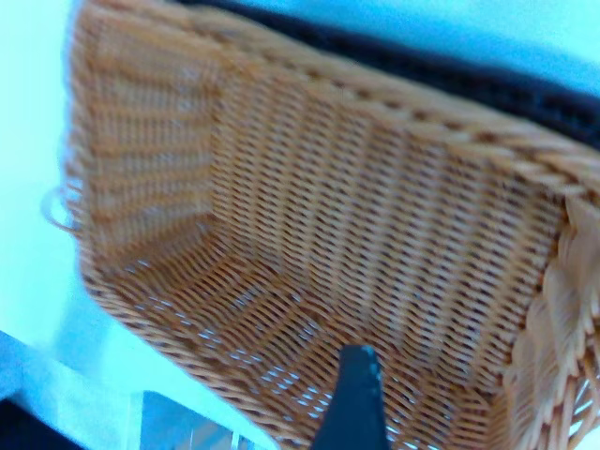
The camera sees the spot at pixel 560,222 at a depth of 32.4 cm.
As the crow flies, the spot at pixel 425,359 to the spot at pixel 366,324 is 4.7 cm.
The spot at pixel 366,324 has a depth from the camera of 40.7 cm.
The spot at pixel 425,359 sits 38.7 cm from the camera.
